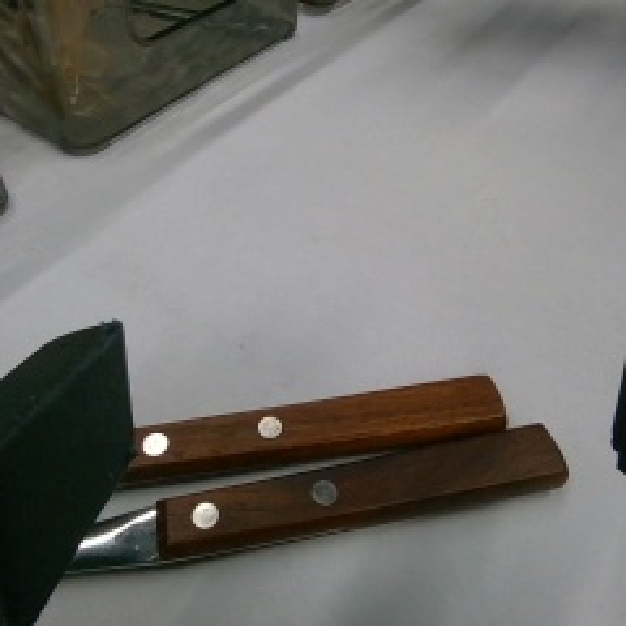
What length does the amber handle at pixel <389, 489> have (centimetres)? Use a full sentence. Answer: The longest side of the amber handle at pixel <389, 489> is approximately 10 centimeters.
